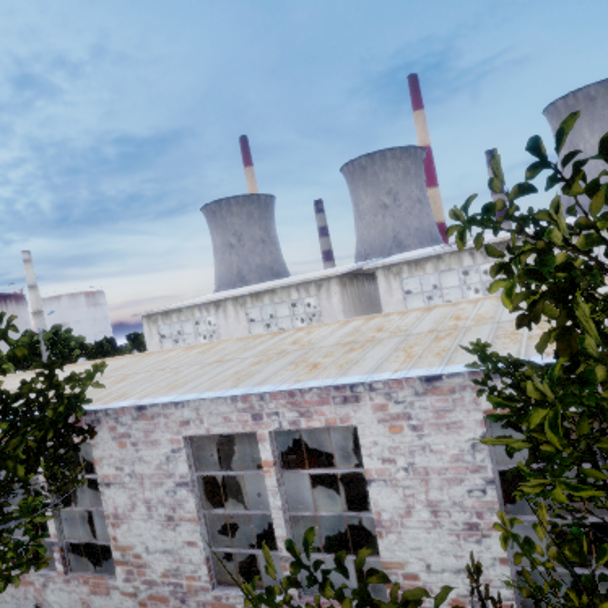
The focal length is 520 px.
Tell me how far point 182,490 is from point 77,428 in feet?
7.78

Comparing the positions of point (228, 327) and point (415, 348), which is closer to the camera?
point (415, 348)

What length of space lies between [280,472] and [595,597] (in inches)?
280

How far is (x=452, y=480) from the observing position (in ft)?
25.9

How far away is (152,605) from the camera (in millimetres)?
10858

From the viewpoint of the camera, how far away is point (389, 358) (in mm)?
9233

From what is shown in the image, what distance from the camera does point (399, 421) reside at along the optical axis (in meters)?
8.19

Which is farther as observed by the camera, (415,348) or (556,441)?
(415,348)

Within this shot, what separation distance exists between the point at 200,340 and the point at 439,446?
1540 inches

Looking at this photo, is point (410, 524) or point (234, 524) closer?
point (410, 524)

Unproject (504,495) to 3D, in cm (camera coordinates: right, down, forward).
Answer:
(568, 548, 1457)

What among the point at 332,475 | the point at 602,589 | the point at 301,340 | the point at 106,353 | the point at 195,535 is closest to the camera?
the point at 602,589

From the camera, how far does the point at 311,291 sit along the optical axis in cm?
3336

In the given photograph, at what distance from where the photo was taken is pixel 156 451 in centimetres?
1047

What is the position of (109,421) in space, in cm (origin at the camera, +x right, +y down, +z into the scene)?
(-414, 256, 1100)

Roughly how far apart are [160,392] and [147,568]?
3744mm

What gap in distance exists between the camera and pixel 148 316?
39.4m

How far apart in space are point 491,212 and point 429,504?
6543mm

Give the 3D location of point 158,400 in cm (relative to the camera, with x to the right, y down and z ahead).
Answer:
(-288, 196, 1021)

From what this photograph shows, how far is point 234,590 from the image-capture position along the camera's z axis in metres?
10.0

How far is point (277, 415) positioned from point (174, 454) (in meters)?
2.59

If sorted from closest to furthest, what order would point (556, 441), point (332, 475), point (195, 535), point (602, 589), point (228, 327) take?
point (556, 441) < point (602, 589) < point (195, 535) < point (332, 475) < point (228, 327)

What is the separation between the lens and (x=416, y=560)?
8.22 meters
